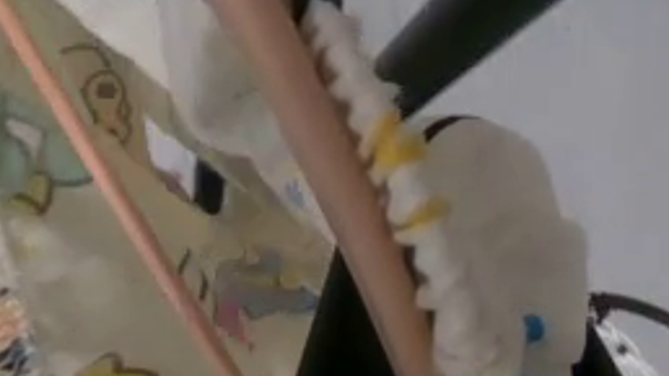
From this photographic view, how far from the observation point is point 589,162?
123.1cm

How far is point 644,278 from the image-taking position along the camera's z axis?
3.997 feet

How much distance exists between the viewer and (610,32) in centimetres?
127.9

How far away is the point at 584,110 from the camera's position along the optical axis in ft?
4.086
